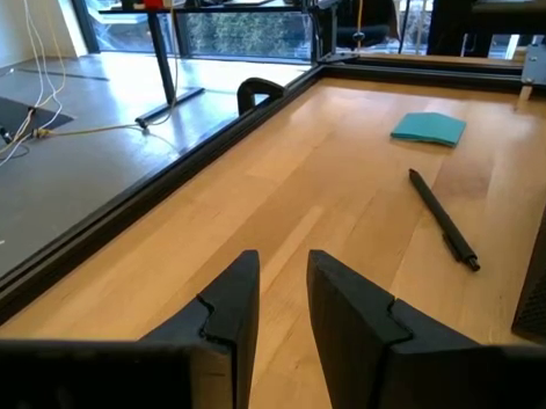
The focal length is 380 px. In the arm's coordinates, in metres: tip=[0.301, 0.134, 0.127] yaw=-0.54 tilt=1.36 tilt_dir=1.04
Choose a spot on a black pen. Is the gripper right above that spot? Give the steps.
Black pen: at (443, 218)
Spot straight below the gripper: below the image
Error right in the image ≈ 0.149 m
Error up in the image ≈ 0.185 m
Image right, in the arm's axes = (cos(yaw), sin(yaw)) = (cos(-0.54), sin(-0.54)) = (0.858, -0.514)
Image up, in the arm's axes = (-sin(yaw), cos(yaw)) = (0.514, 0.858)
Move = error right × image right + error up × image up = 0.149 × (0.858, -0.514) + 0.185 × (0.514, 0.858) = (0.223, 0.082) m
Target = tip + move = (0.301, 0.134) + (0.223, 0.082) = (0.524, 0.216) m
Length of the move = √(0.223² + 0.082²) = 0.238 m
Lined up (within 0.02 m)? 0.238 ≥ 0.02, so no
